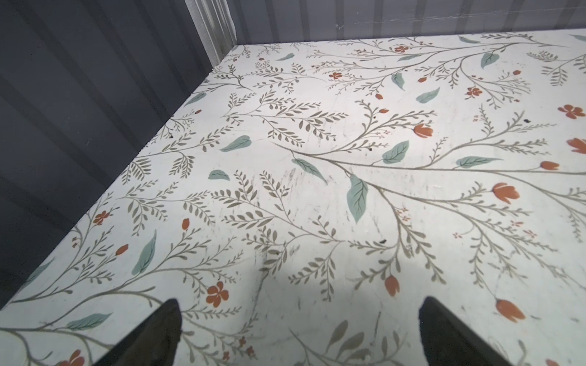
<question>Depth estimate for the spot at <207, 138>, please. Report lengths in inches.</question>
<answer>10.2</answer>
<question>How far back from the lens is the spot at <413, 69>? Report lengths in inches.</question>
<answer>10.5</answer>
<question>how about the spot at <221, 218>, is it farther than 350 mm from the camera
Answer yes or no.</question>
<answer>No</answer>
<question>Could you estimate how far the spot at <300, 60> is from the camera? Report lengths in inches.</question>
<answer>12.8</answer>
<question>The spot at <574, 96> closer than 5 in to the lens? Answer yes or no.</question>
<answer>No</answer>
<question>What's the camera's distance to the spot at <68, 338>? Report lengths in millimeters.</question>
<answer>160</answer>
